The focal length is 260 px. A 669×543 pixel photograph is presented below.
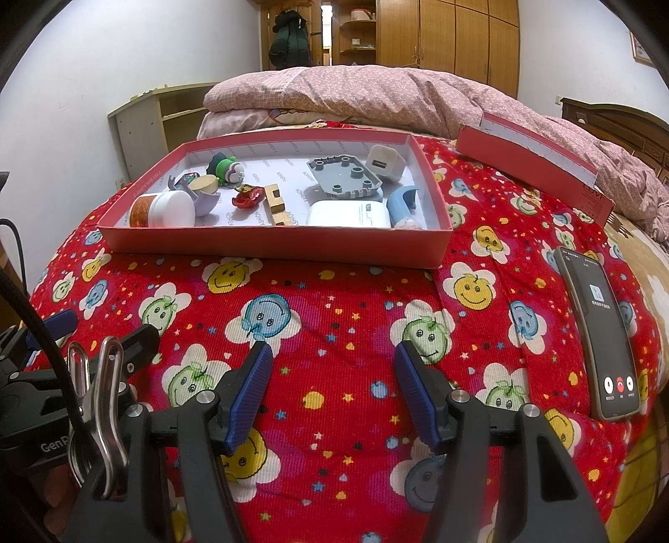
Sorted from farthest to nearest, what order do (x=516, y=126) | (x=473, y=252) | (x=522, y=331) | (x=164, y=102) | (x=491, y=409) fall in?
(x=164, y=102)
(x=516, y=126)
(x=473, y=252)
(x=522, y=331)
(x=491, y=409)

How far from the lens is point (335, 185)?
7.01 inches

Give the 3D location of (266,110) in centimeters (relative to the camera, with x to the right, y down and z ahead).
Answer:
(-20.4, -51.0, 63.0)

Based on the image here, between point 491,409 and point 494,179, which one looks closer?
point 491,409

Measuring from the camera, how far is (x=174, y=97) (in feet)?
3.32

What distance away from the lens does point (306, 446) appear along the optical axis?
91 millimetres

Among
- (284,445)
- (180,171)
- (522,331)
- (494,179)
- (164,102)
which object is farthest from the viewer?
(164,102)

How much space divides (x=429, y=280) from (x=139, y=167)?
157.9cm

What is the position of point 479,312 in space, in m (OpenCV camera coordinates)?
(0.085, 0.018, 0.134)

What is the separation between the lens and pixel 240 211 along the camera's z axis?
0.648ft

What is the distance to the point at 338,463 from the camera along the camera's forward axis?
0.09 metres

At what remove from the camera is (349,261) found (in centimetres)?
15.6

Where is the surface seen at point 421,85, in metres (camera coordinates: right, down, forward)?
(0.248, -0.559, 0.549)

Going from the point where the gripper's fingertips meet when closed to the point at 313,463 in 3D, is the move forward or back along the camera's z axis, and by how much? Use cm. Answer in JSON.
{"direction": "back", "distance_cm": 4.3}

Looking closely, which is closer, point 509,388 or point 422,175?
point 509,388

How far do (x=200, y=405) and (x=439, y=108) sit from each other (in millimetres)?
793

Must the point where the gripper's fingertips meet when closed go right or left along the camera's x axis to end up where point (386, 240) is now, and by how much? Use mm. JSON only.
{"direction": "right", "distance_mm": 27}

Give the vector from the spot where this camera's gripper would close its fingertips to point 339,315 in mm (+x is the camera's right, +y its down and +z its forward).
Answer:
(1, -18, 6)

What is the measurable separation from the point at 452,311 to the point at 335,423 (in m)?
0.09

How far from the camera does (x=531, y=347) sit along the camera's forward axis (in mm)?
113

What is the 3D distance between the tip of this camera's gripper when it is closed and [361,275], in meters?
0.05

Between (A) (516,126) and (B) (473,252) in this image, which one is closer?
(B) (473,252)

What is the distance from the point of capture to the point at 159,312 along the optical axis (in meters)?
0.13

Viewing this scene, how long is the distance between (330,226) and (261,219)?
0.08 metres

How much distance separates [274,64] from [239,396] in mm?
3343

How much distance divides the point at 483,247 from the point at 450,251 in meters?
0.03

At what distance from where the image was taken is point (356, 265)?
0.16 metres
